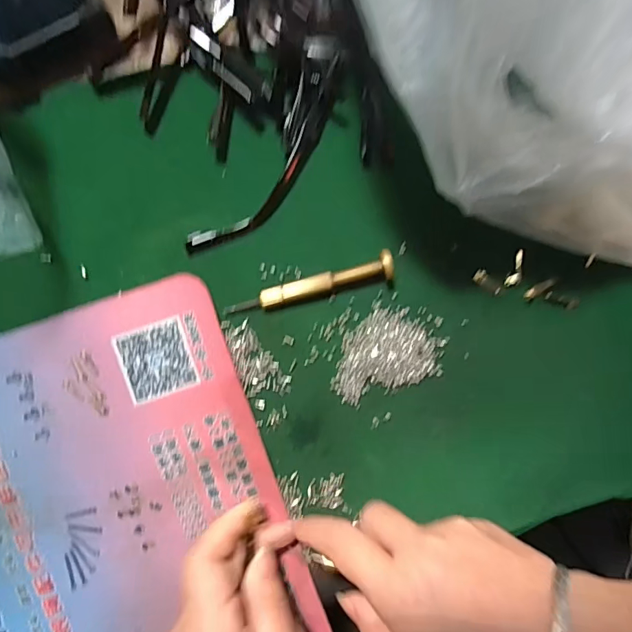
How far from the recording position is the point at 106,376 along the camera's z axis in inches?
9.60

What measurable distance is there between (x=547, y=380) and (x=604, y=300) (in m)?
0.058

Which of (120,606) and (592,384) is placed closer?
(120,606)

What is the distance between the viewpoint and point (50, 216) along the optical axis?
0.254 m

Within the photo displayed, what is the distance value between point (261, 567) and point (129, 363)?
12.9cm

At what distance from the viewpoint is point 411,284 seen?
10.38 inches

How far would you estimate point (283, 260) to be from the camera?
0.261 m

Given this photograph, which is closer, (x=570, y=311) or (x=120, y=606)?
(x=120, y=606)

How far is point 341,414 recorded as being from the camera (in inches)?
9.98

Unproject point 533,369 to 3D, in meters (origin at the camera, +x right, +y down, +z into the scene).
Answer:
(0.128, 0.033, 0.263)

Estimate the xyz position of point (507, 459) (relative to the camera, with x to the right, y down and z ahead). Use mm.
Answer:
(113, 85, 254)

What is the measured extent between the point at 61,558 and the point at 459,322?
259mm

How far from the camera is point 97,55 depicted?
0.845 ft

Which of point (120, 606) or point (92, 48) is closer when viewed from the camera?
point (120, 606)

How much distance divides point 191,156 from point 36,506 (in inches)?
8.25

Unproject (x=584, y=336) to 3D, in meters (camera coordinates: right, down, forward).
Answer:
(0.158, 0.014, 0.267)

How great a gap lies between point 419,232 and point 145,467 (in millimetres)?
203

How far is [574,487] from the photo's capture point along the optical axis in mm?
255

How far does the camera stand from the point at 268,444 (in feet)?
0.810

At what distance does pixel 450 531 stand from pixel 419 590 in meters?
0.032

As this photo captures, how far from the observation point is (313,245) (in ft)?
0.868
